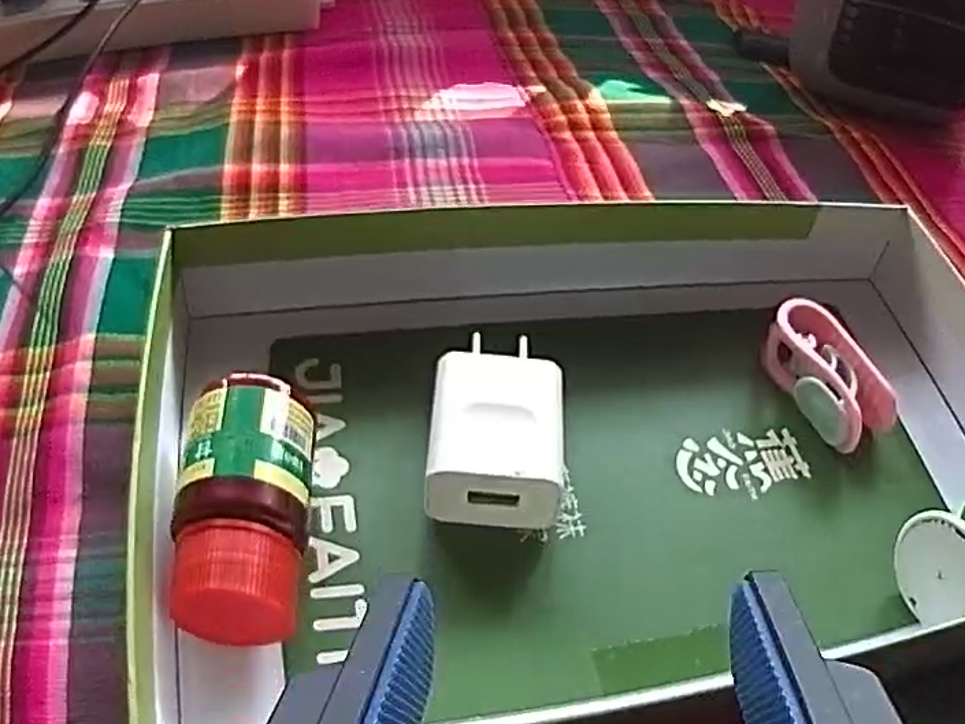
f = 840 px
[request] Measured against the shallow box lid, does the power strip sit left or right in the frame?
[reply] left
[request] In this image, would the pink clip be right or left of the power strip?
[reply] right
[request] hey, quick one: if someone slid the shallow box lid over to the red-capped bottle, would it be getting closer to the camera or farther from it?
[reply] closer
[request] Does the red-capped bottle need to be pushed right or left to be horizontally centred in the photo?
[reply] right
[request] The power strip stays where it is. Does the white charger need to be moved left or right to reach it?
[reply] left
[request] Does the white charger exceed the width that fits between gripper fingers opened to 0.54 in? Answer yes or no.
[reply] yes
